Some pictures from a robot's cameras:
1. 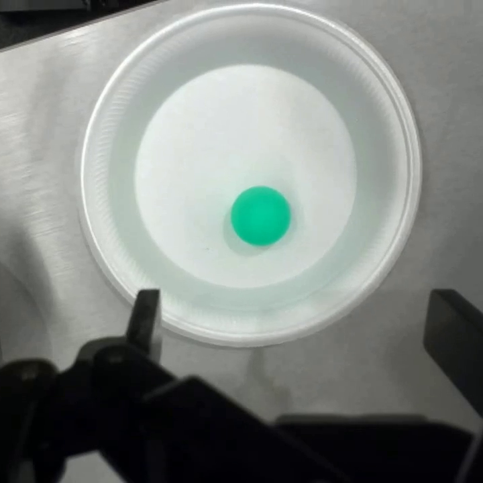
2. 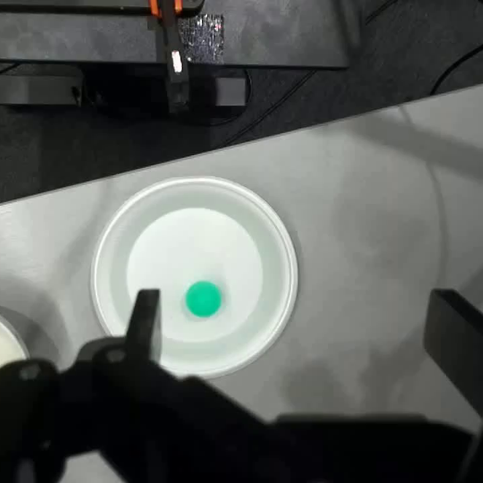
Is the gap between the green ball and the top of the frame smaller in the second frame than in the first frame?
No
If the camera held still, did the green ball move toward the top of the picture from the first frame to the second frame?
No
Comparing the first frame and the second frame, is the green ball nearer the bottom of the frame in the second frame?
Yes
